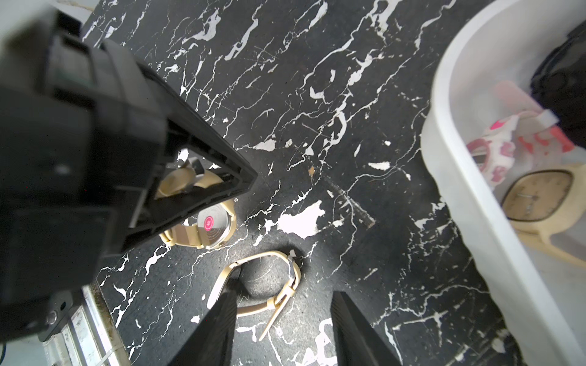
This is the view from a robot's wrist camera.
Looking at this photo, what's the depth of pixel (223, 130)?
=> In camera coordinates, pixel (223, 130) has a depth of 209 millimetres.
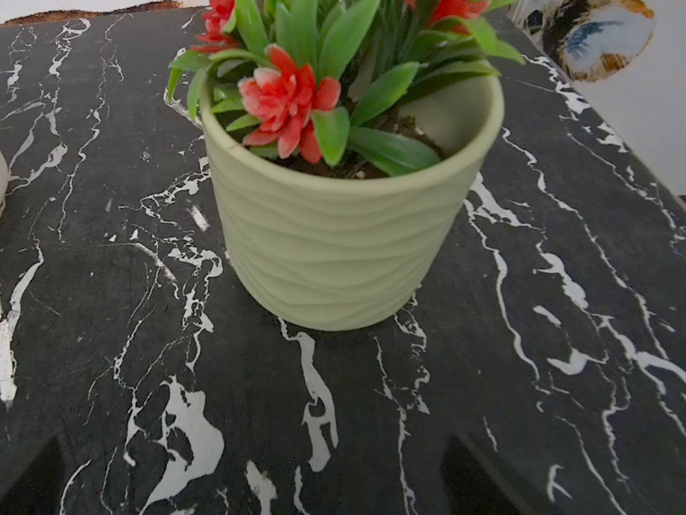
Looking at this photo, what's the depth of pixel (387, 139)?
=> In camera coordinates, pixel (387, 139) has a depth of 125 millimetres.
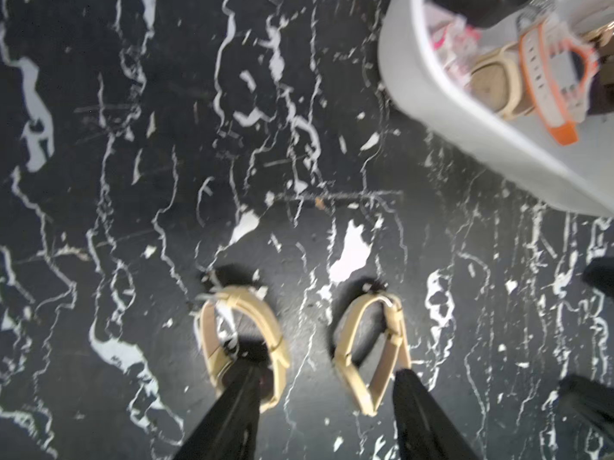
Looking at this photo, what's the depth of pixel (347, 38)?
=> In camera coordinates, pixel (347, 38) has a depth of 182 millimetres.
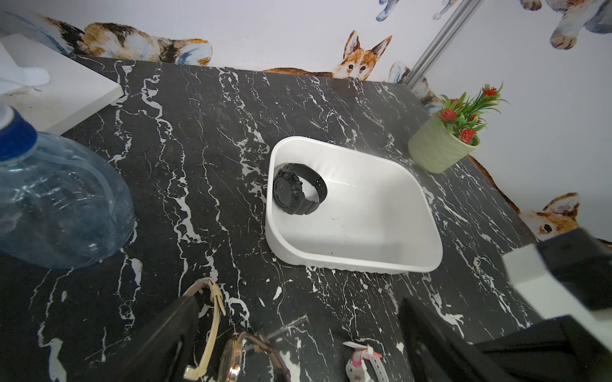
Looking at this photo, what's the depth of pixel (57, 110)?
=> In camera coordinates, pixel (57, 110) has a depth of 259 millimetres.
